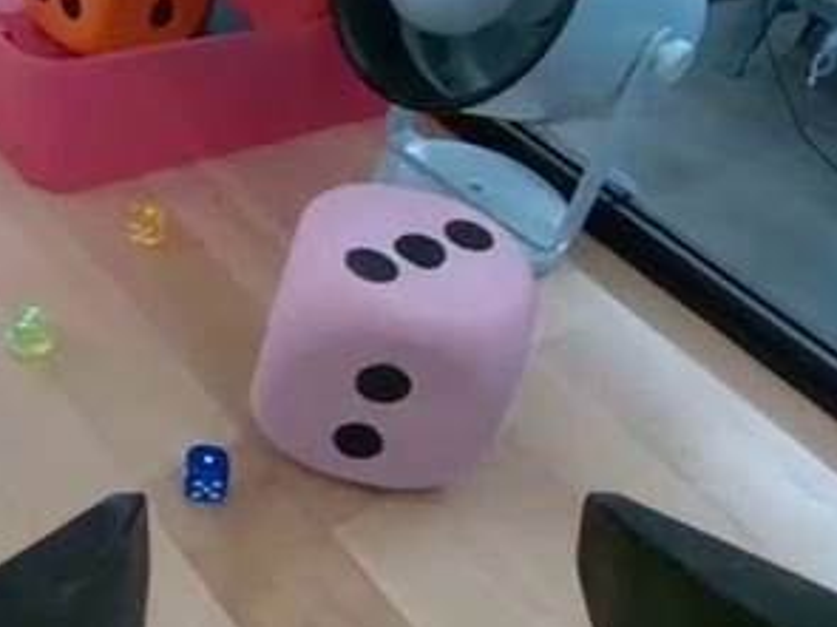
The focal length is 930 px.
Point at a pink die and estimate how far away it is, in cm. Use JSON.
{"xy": [398, 336], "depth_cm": 27.5}
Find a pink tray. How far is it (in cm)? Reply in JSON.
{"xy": [89, 117], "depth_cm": 39.0}
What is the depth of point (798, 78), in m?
2.88
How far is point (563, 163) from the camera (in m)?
0.48
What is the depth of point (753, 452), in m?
0.38
